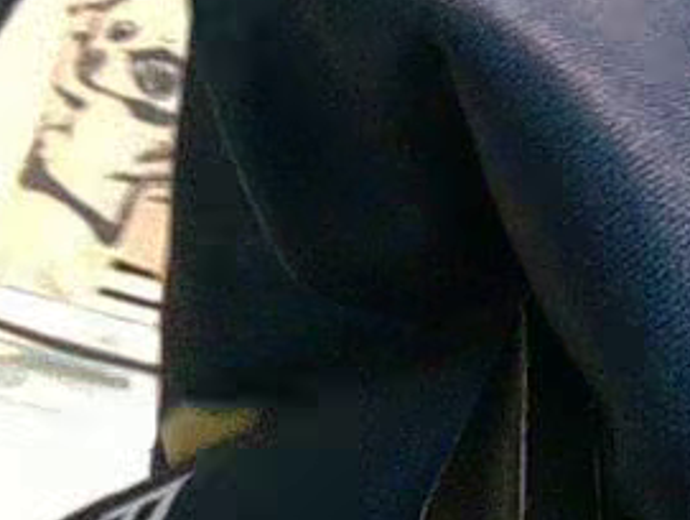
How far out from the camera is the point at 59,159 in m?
0.964

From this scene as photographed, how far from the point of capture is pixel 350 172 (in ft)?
0.349

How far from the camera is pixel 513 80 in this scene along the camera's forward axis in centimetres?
8.1

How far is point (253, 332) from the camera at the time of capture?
137 millimetres

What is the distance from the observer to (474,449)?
0.249 ft

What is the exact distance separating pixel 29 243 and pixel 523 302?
0.966 metres

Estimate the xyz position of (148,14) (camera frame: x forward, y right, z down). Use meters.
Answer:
(0.911, -0.166, -0.212)

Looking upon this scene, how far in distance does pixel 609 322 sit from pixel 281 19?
0.048m

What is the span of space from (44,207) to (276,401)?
89.1cm

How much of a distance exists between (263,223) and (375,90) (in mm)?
28

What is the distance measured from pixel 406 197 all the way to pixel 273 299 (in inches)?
1.24

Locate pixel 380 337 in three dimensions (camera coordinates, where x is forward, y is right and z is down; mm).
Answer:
(121, 4, 9)

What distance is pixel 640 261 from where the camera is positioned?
7.1 centimetres

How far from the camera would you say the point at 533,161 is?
3.08 inches

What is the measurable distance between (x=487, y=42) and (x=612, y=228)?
0.066ft

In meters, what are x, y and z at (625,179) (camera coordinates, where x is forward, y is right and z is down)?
(0.073, 0.020, -0.006)

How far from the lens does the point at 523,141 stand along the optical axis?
0.079 m

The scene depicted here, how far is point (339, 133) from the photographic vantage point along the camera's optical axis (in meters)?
0.104
